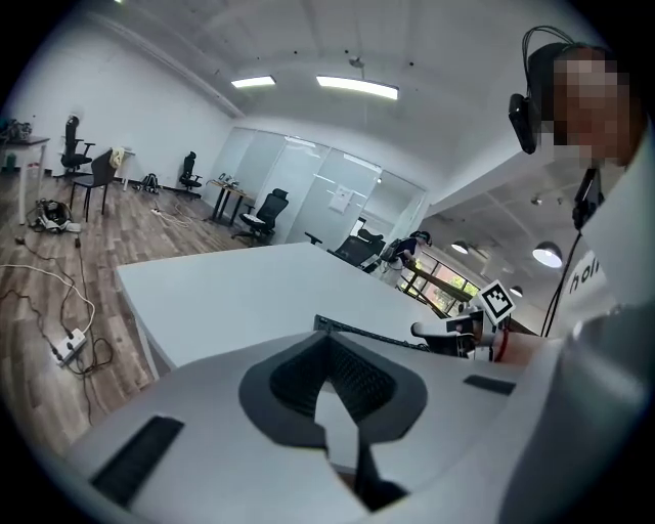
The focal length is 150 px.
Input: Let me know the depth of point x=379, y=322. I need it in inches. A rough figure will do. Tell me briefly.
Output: Point x=379, y=322 sits about 18 inches away.
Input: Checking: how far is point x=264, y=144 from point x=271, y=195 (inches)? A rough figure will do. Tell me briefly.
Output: I get 69 inches.
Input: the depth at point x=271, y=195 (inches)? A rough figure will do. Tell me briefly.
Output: Roughly 117 inches.
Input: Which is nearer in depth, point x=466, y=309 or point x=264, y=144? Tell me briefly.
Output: Going with point x=466, y=309.
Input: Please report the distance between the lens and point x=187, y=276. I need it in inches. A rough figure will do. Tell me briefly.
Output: Point x=187, y=276 sits about 9 inches away.
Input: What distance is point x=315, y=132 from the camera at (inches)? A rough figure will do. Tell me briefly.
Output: Close to 116 inches.
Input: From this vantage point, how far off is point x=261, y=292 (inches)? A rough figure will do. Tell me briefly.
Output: Point x=261, y=292 sits about 13 inches away.
